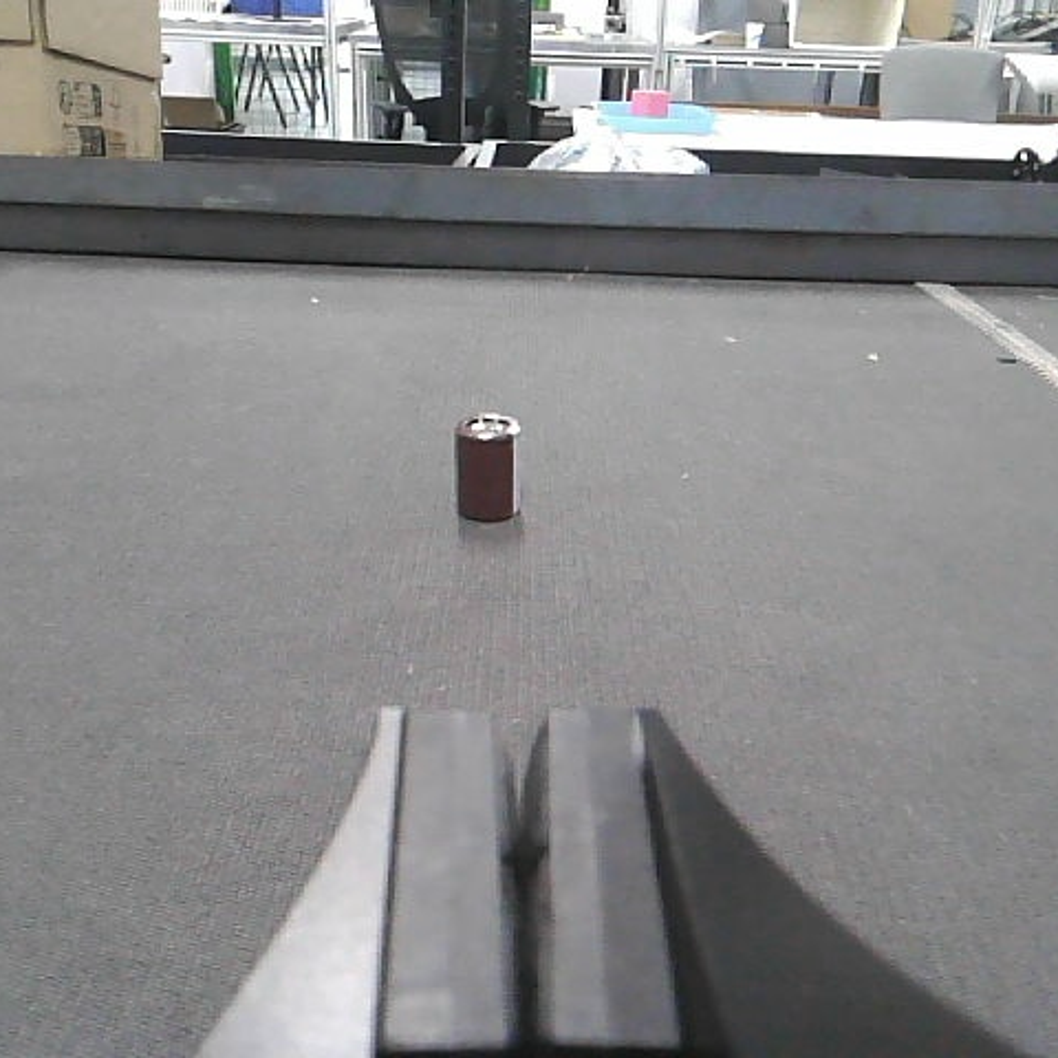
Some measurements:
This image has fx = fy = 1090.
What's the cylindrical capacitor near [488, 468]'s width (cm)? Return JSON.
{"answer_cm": 2.7}

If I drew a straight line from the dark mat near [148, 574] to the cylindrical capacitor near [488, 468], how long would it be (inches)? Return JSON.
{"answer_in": 6.0}

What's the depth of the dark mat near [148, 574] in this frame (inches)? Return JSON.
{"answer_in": 17.4}

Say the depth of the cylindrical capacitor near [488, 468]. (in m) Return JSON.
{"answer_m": 0.497}

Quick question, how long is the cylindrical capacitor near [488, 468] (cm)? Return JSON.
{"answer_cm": 5.2}

